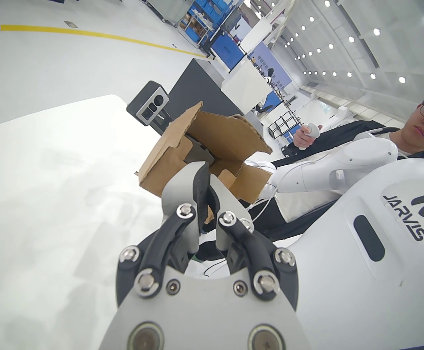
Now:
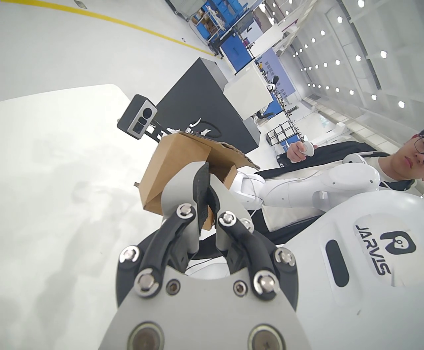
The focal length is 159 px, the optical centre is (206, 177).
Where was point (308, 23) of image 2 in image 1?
[296, 11]
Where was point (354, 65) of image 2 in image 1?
[348, 47]
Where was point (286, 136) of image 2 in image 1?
[288, 127]
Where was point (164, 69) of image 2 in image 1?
[159, 76]
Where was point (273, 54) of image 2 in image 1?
[264, 47]
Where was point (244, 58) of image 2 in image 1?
[237, 55]
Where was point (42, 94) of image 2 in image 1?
[44, 109]
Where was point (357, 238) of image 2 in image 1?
[387, 208]
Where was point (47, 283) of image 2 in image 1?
[68, 295]
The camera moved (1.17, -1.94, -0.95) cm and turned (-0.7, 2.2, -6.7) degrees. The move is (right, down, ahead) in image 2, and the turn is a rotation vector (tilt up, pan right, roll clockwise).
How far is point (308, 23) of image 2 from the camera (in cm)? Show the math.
Match in image 1: (296, 11)
Lens distortion: too large to triangulate
Depth: about 521.8 cm
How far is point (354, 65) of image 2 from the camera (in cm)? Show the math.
Match in image 1: (348, 47)
Lens distortion: too large to triangulate
Depth: about 470.2 cm
